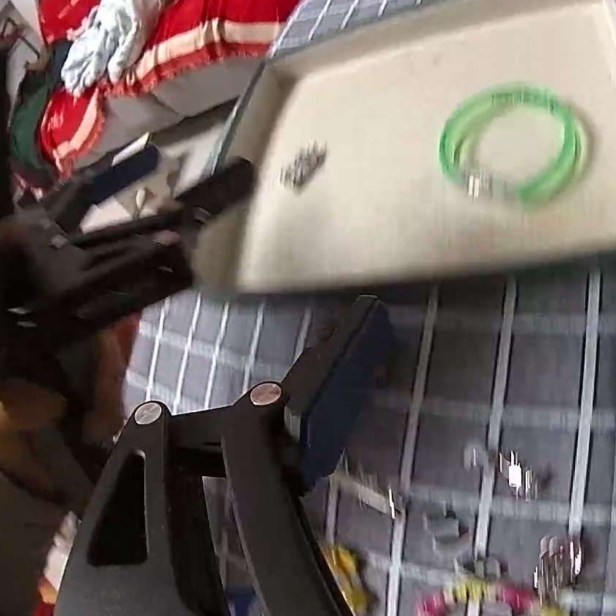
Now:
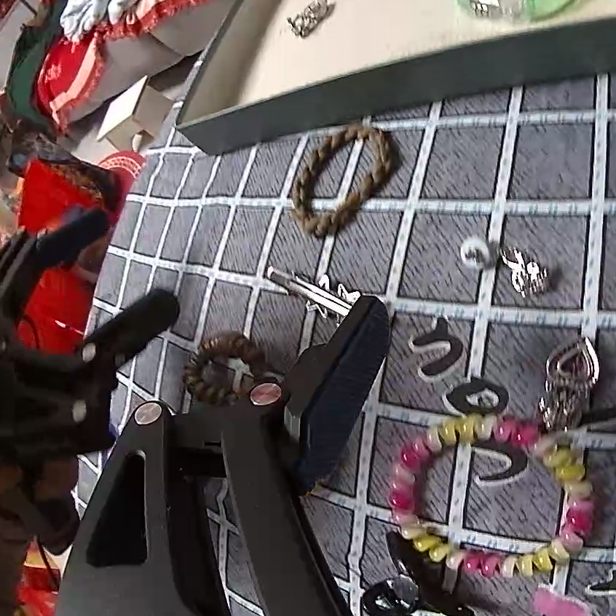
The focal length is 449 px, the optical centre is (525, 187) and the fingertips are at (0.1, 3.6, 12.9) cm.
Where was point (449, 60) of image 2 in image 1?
[444, 266]
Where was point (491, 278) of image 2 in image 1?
[491, 476]
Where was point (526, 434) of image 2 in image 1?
[523, 597]
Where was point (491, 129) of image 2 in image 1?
[487, 333]
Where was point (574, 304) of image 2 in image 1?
[563, 502]
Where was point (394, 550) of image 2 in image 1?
out of view
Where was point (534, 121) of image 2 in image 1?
[527, 327]
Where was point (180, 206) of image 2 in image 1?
[194, 352]
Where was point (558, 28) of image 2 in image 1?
[552, 250]
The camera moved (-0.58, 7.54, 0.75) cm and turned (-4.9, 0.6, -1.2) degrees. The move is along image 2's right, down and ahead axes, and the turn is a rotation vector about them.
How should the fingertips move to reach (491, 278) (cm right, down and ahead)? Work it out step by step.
Same point in image 1: (491, 476)
Lens distortion: too large to triangulate
Depth by eye ~ 16.7 cm
Right of the camera = (x - centre x) * depth / focal length = (491 - 525) * 16.7 / 449 = -1.3 cm
Down from the camera = (y - centre y) * depth / focal length = (278 - 187) * 16.7 / 449 = 3.4 cm
Offset = (right, down, depth) - fingertips = (-1.3, 3.4, 16.7) - (0.1, 3.6, 12.9) = (-1.4, -0.2, 3.8) cm
Between the fingers? no
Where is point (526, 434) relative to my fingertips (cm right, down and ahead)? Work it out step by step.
Same point in image 1: (523, 597)
Lens distortion: too large to triangulate
Depth by eye ~ 13.2 cm
Right of the camera ~ 0.0 cm
Down from the camera ~ 8.1 cm
Offset = (right, down, depth) - fingertips = (0.0, 8.1, 13.2) - (0.1, 3.6, 12.9) = (-0.1, 4.5, 0.3) cm
Between the fingers? no
